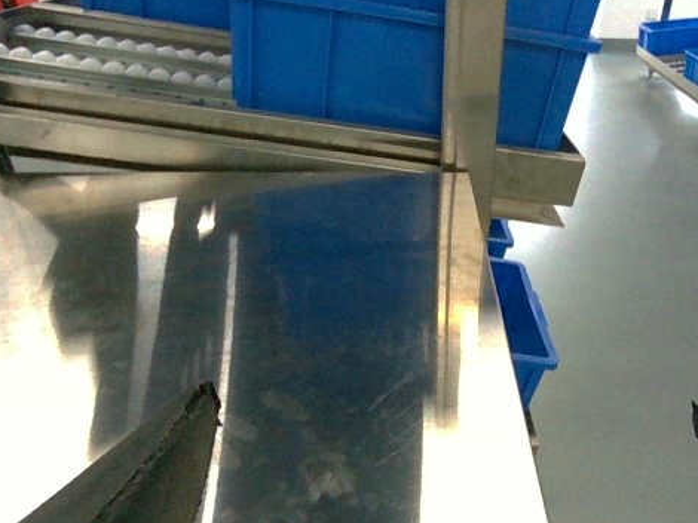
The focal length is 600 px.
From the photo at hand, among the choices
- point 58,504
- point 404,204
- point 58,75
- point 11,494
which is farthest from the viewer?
point 58,75

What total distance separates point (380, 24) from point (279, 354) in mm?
490

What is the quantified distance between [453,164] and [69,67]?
641 millimetres

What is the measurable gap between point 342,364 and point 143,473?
358 mm

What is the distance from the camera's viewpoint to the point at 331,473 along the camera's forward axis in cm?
34.9

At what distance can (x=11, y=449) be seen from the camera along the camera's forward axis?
0.38m

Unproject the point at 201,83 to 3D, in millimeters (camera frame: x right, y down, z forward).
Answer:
(-239, -289, 995)

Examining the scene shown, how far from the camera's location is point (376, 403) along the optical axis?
0.40 meters

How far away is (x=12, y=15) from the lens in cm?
113.5

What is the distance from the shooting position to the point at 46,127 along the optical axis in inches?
30.46

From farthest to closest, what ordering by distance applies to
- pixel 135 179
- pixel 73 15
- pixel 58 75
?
pixel 73 15
pixel 58 75
pixel 135 179

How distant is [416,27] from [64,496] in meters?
0.76

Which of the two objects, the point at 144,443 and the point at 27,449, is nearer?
the point at 144,443

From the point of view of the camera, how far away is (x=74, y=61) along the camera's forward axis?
100.5 centimetres

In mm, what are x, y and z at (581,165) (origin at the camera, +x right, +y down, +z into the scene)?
(313, -129, 780)

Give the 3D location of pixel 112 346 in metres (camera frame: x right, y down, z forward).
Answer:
(-0.178, 0.065, 0.466)

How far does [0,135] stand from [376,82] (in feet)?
1.57

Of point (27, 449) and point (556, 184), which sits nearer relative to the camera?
point (27, 449)

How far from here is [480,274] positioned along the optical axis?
54.2 centimetres

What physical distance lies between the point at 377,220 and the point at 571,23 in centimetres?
36.2

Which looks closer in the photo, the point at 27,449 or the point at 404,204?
the point at 27,449

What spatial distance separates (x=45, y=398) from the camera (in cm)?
41.8

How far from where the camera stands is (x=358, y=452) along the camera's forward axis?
36.2 cm
